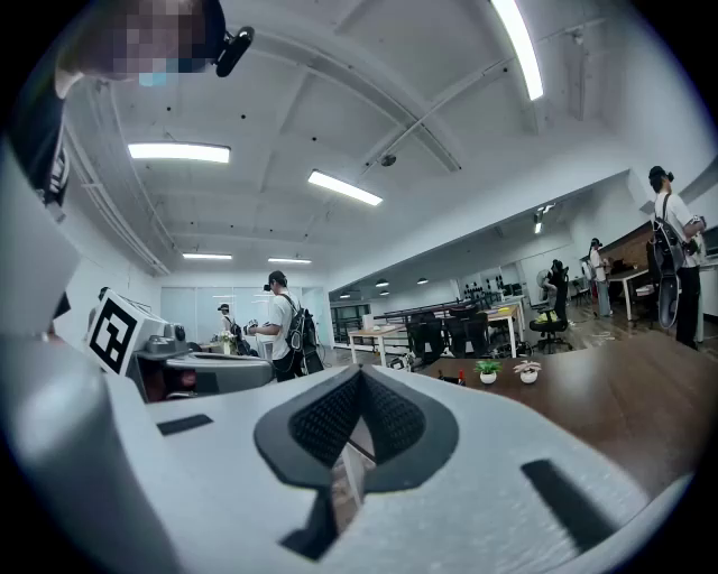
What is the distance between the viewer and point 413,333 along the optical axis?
6.492 feet

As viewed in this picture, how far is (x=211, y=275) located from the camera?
4.038 meters

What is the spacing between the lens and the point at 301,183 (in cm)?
275.7

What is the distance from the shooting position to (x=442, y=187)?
8.437ft

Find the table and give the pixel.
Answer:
(606,392)

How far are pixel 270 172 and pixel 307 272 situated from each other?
340.4 centimetres

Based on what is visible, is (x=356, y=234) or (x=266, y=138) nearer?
(x=266, y=138)

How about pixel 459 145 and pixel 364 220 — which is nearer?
pixel 459 145

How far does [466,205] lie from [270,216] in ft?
13.080

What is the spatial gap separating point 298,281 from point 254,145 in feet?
12.893

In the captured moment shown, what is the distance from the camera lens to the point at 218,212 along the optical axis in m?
2.938

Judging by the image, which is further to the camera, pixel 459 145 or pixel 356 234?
pixel 356 234

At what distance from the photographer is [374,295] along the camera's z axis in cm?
537.2

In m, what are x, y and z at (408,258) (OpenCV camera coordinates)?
(0.934, -0.501, 3.193)

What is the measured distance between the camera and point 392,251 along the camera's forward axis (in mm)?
3513

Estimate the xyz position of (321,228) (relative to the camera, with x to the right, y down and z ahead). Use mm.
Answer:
(-1056, -1512, 4376)

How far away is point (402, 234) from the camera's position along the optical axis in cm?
331.7

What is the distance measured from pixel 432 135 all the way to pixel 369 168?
112.2 centimetres
